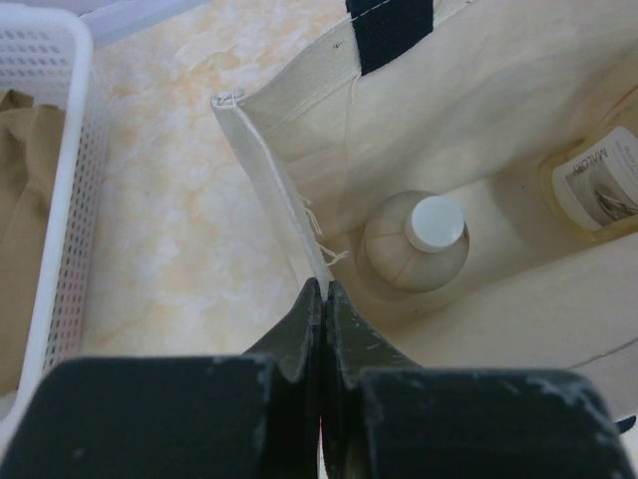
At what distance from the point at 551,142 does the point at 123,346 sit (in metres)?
0.431

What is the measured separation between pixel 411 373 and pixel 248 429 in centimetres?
1.4

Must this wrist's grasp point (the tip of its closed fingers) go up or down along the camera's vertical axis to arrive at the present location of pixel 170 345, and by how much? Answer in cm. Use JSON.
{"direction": "down", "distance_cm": 8.3}

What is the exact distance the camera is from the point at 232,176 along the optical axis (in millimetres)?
405

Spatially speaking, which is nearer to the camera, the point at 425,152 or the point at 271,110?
the point at 271,110

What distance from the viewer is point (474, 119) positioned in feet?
0.852

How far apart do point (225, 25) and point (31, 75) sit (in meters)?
0.204

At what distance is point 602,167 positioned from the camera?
27.6 cm

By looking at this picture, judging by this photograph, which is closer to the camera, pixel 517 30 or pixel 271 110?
pixel 271 110

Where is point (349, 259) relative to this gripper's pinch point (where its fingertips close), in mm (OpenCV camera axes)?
(21, -2, 196)

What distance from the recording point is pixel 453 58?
191mm

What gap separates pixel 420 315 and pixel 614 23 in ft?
0.785

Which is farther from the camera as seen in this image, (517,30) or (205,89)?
(205,89)

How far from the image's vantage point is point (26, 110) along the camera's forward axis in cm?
29.5

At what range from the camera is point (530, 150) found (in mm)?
330

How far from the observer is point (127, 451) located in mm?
30

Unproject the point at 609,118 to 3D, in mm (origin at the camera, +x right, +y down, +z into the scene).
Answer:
(208, -89, 280)

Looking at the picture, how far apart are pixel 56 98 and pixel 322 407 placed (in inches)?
18.18

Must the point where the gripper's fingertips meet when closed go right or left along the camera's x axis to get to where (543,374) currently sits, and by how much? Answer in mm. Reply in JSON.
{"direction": "right", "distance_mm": 18}

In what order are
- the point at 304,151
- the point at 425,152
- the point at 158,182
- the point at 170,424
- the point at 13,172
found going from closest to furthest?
the point at 170,424, the point at 304,151, the point at 425,152, the point at 13,172, the point at 158,182

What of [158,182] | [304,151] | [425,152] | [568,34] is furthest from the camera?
[158,182]

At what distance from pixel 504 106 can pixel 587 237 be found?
14.6 centimetres

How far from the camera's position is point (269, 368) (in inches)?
1.41

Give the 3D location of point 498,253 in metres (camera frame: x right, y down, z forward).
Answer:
(0.157, 0.012, 0.349)

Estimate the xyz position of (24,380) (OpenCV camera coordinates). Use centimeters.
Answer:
(-21.0, 9.8, 26.9)

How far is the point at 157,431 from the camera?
0.031 m

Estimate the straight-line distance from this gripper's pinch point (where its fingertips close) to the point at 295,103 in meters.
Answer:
0.075
